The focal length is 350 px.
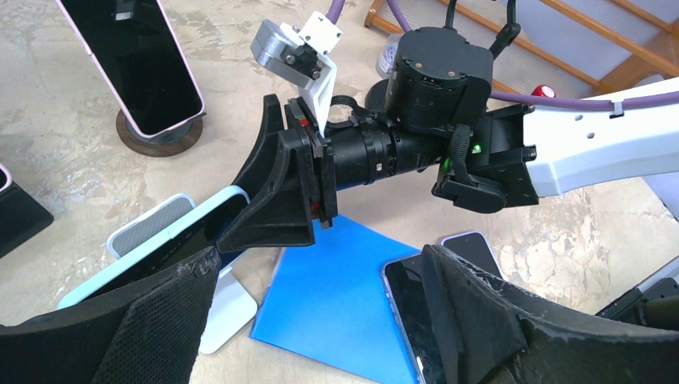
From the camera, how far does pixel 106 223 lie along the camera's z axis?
349 millimetres

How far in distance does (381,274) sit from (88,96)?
407 mm

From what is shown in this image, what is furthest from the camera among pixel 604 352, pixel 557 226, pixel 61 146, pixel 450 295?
pixel 557 226

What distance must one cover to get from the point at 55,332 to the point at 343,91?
49.9 centimetres

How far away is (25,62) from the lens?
1.321ft

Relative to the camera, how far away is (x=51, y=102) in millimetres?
389

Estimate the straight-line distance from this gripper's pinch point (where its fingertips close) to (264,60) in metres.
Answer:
0.13

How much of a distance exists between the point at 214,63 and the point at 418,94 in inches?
14.18

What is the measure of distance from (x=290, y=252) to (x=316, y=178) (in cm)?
14.4

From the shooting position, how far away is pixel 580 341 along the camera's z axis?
0.06 meters

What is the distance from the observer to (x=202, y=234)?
0.27 m

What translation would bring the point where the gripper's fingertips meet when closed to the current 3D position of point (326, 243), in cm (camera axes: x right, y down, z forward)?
(-1.3, 3.0, 24.7)

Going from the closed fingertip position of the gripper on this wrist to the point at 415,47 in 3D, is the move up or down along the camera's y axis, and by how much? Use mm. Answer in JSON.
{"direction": "up", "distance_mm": 123}

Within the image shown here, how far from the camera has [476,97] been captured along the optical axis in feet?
0.76

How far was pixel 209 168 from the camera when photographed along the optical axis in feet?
1.34

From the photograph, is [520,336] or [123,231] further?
[123,231]

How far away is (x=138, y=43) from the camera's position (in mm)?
311

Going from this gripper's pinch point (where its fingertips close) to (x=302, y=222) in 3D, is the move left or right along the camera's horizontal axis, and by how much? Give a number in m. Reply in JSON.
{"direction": "left", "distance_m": 0.026}

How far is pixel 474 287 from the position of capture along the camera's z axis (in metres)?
0.10

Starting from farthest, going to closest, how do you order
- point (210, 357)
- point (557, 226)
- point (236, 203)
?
point (557, 226)
point (210, 357)
point (236, 203)

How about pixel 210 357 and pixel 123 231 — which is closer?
pixel 123 231

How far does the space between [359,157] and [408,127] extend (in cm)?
4.4

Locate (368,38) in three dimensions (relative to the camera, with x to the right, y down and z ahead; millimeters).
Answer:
(42, -275, 599)

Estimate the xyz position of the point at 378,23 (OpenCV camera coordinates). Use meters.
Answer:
(0.059, -0.298, 0.594)

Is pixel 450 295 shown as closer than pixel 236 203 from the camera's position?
Yes

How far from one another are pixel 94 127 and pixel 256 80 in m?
0.21

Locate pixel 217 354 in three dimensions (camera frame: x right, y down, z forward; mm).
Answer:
(-121, 152, 326)
